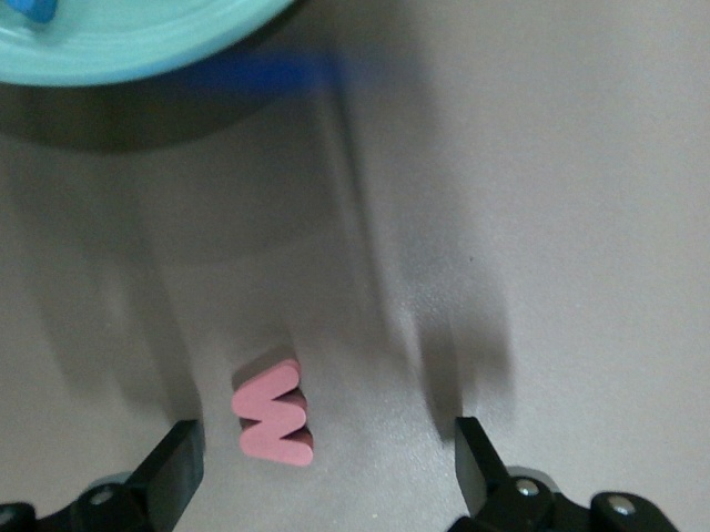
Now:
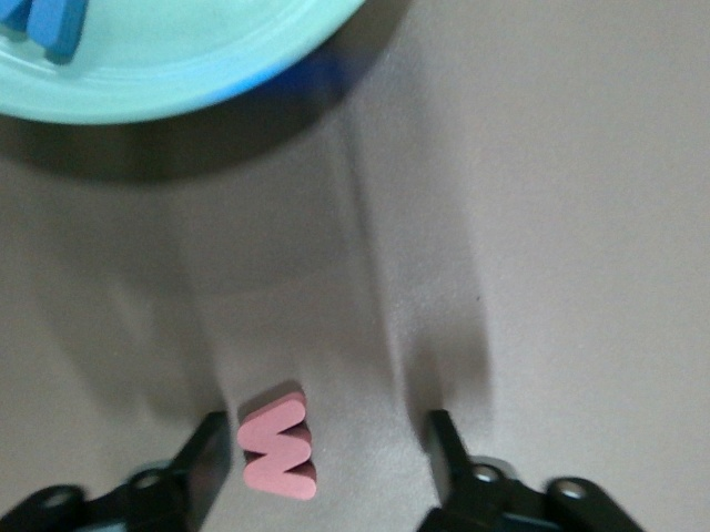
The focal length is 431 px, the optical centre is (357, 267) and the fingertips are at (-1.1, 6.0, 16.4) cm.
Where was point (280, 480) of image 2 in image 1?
[276, 447]
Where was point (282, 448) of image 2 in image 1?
[277, 415]
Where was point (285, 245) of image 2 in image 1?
[273, 211]
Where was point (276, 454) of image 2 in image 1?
[271, 421]
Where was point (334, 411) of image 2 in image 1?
[329, 378]
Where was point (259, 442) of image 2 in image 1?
[253, 409]
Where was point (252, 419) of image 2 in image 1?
[246, 386]
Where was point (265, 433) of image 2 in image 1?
[260, 400]
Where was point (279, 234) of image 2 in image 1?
[266, 200]
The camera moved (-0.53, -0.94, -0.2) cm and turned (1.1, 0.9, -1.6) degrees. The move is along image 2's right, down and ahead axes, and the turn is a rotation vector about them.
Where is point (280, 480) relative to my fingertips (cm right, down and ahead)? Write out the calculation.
In image 1: (276, 447)
Lens distortion: small
With the camera's turn undone = (276, 447) rotated by (-1.1, -0.9, 1.6) degrees = (263, 455)
Shift in y = 455 - 480 = -25 px
Pixels from centre = 455 - 267 = 188 px
Depth = (focal length * move down - pixels from centre * move ahead) / shift = (431 * (-0.94) - 188 * (-0.2)) / (-25) = (-405.14 - (-37.6)) / (-25) = -367.54 / (-25) = 14.7 cm
Right of the camera = (x - centre x) * depth / focal length = (280 - 357) * 14.7 / 431 = -2.6 cm
Down from the camera = (y - centre y) * depth / focal length = (480 - 267) * 14.7 / 431 = 7.3 cm
From the fingertips = (right, down, depth) - fingertips = (-2.6, 7.3, 14.7) - (-1.1, 6.0, 16.4) = (-1.5, 1.3, -1.7) cm
Between the fingers? maybe
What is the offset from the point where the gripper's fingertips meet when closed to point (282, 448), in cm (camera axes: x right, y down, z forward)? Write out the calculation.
In image 1: (277, 415)
Lens distortion: small
With the camera's turn undone = (277, 415) rotated by (-1.1, -0.9, 1.6) degrees = (265, 422)
Shift in y = 422 - 448 = -26 px
Pixels from centre = 422 - 267 = 155 px
Depth = (focal length * move down - pixels from centre * move ahead) / shift = (431 * (-0.94) - 155 * (-0.2)) / (-26) = (-405.14 - (-31)) / (-26) = -374.14 / (-26) = 14.4 cm
Right of the camera = (x - centre x) * depth / focal length = (282 - 357) * 14.4 / 431 = -2.5 cm
Down from the camera = (y - centre y) * depth / focal length = (448 - 267) * 14.4 / 431 = 6.0 cm
From the fingertips = (right, down, depth) - fingertips = (-2.5, 6.0, 14.4) - (-1.1, 6.0, 16.4) = (-1.4, 0.0, -2.0) cm
Between the fingers? yes
